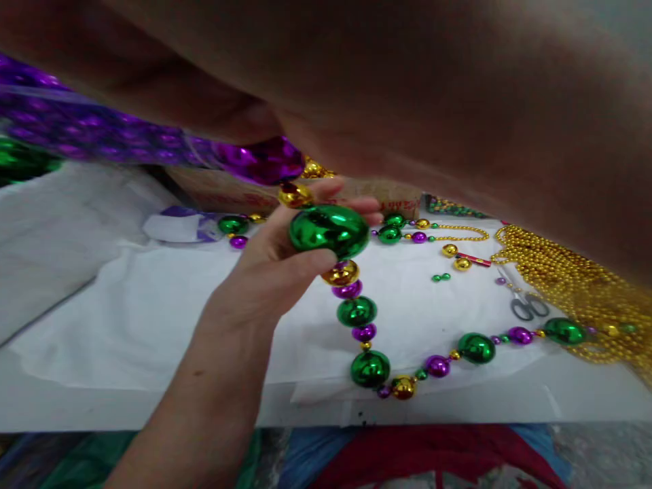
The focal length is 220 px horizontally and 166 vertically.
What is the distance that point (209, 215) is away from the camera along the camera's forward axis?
613mm

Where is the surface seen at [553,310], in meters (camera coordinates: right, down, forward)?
(0.411, 0.165, 0.295)

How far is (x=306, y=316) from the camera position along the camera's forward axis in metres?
0.413

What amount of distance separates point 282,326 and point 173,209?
45.7 centimetres

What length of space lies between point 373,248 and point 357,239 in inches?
14.24

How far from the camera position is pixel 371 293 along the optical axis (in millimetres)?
439

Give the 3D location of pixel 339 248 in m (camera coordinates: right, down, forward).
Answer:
(0.010, 0.004, 0.161)

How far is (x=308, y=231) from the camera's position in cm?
15.6

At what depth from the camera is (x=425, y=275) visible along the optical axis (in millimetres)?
426

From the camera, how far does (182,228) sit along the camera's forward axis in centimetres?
58.2

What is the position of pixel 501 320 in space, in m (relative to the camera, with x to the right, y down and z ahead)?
(0.318, 0.192, 0.328)

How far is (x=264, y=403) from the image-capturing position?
0.352 metres

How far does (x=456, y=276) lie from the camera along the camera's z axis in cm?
40.6

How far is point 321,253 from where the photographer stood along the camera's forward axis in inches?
5.30
